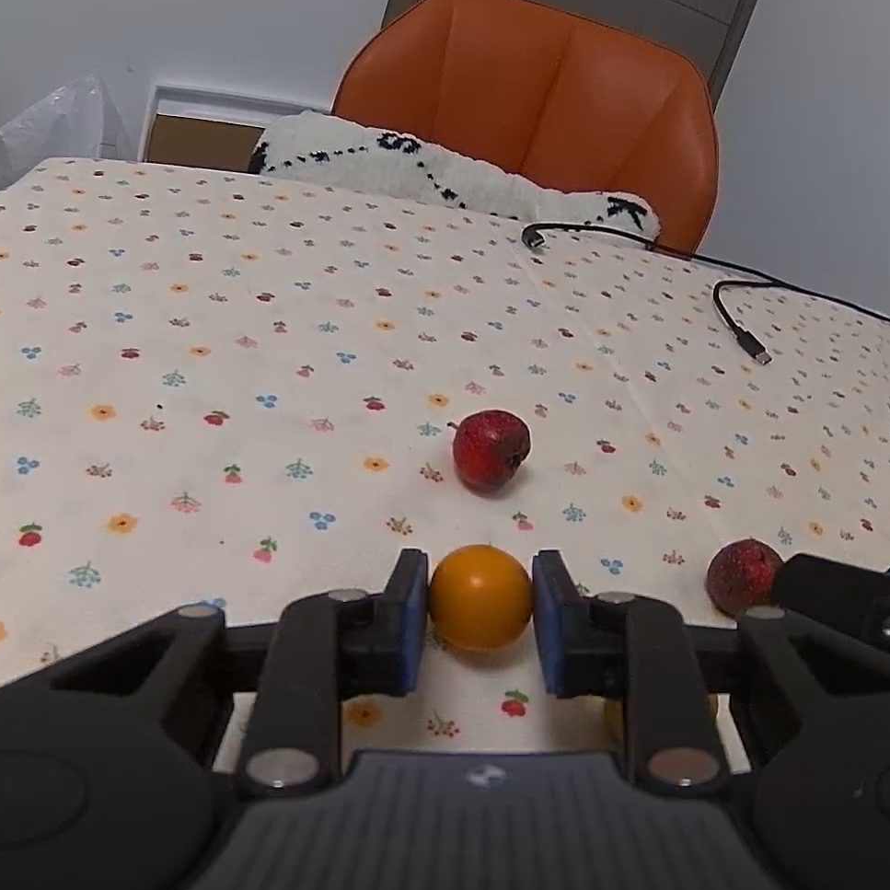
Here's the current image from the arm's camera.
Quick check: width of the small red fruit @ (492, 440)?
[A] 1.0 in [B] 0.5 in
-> A
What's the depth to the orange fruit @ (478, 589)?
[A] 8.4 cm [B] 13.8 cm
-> B
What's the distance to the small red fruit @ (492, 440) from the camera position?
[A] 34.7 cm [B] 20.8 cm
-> B
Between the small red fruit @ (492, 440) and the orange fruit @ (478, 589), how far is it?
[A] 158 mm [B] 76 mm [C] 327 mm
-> B
